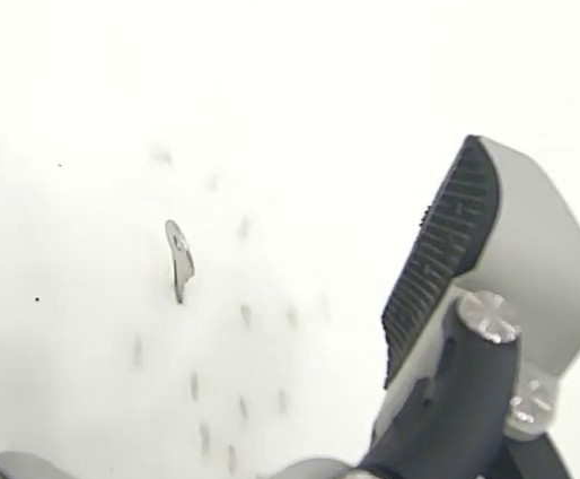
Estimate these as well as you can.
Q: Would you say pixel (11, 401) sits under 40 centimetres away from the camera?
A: Yep.
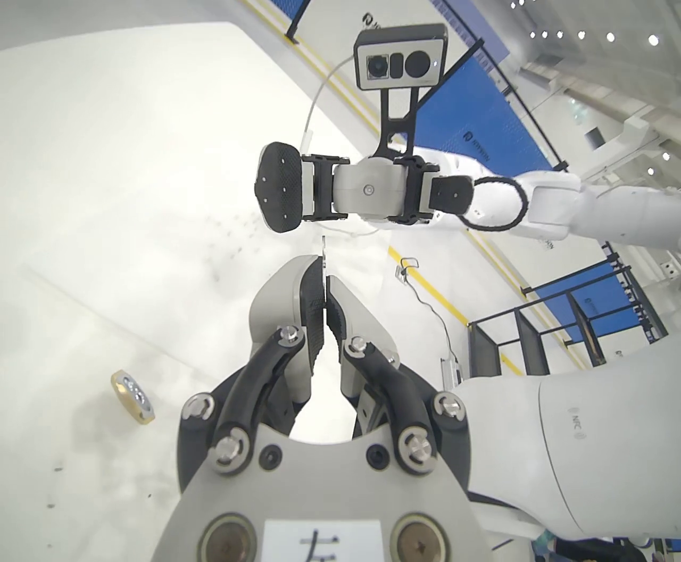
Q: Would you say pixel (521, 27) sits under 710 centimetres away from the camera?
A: Yep.
